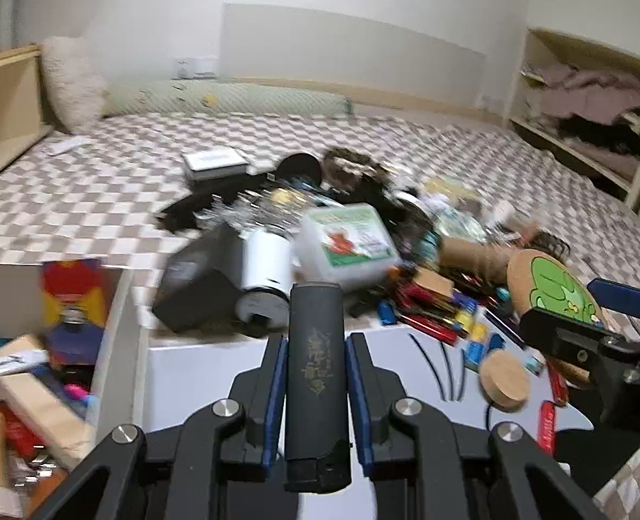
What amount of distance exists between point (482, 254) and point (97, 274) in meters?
0.450

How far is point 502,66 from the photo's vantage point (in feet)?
4.125

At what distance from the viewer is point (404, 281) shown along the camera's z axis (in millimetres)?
429

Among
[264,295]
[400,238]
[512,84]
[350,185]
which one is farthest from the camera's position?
[512,84]

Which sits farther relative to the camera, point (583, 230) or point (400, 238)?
point (583, 230)

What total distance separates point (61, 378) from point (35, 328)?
0.270 ft

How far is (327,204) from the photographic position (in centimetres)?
51.8

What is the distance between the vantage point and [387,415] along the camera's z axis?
0.078 meters

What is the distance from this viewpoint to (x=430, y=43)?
45.06 inches

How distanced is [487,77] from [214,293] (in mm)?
1605

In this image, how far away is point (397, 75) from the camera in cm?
121.9

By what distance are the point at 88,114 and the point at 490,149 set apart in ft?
4.571

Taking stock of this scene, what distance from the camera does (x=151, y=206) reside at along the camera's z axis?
0.539m

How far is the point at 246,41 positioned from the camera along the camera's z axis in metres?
1.010

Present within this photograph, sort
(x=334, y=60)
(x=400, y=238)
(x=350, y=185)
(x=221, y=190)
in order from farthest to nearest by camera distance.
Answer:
(x=334, y=60) > (x=350, y=185) > (x=221, y=190) > (x=400, y=238)

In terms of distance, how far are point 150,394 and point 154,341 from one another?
0.069m

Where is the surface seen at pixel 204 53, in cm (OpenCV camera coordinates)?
(-41.7, -75.1, 99.7)

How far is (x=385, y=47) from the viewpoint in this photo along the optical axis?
113.0 centimetres

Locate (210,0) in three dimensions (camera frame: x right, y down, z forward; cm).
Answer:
(-38.3, -92.1, 87.4)

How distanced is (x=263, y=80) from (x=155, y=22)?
48.1 centimetres

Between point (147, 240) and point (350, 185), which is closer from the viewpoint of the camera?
point (147, 240)

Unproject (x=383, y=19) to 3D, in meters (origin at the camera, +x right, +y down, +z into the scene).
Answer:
(0.257, -0.944, 1.054)

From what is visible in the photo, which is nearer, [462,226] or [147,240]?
[147,240]
